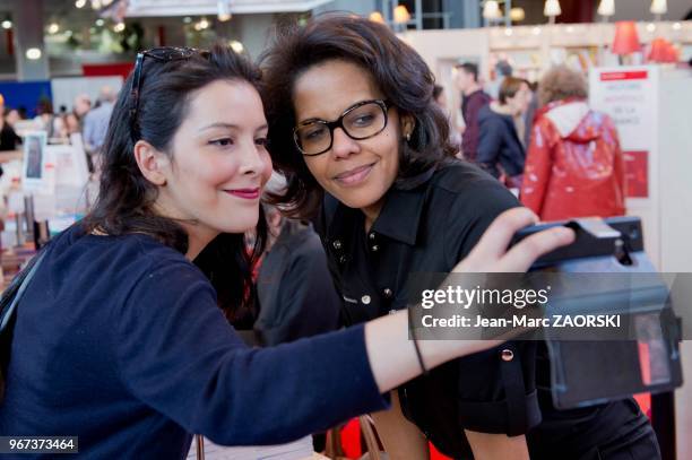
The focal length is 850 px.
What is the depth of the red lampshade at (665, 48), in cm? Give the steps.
Edge pixels: (647, 54), (679, 54)
Real span ≈ 32.2 cm
Span in pixels = 679 - 647 = 32 px
Distance from the camera = focal length * real span / span in pixels = 850 * 32.2 / 32 = 855.3 cm
